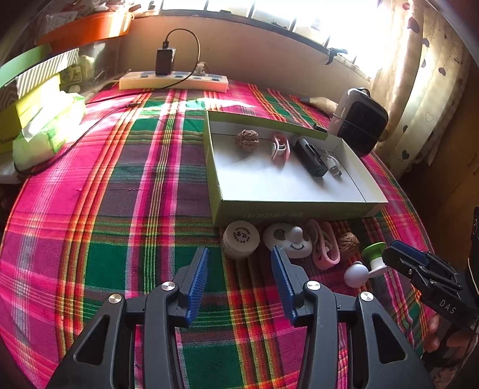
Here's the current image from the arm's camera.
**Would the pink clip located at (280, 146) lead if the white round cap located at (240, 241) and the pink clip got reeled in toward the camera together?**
no

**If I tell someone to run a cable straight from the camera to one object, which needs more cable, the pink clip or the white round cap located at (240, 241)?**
the pink clip

